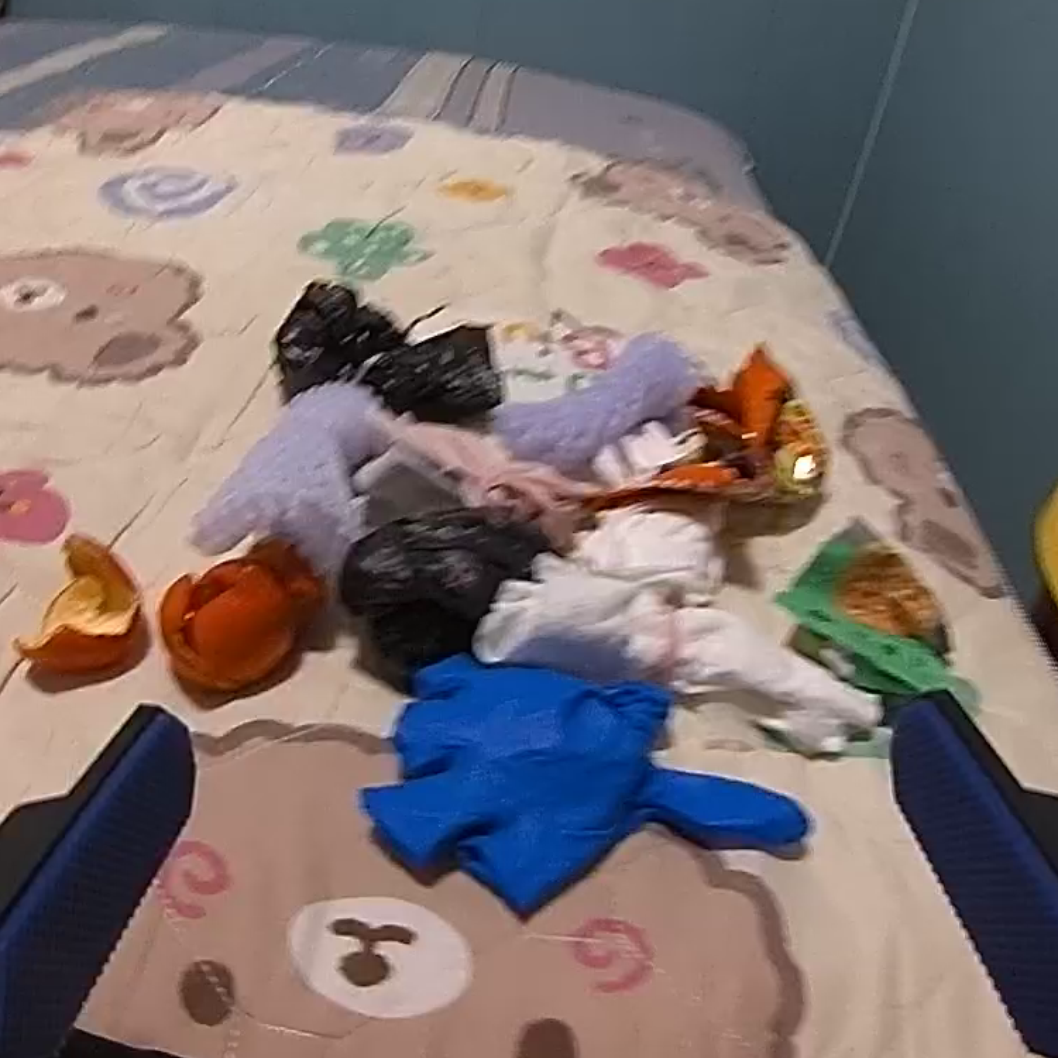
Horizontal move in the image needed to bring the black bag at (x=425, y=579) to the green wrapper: right.
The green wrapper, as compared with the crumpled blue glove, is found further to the right in the image.
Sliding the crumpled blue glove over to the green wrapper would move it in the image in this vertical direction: up.
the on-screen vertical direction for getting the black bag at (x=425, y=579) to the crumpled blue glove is down
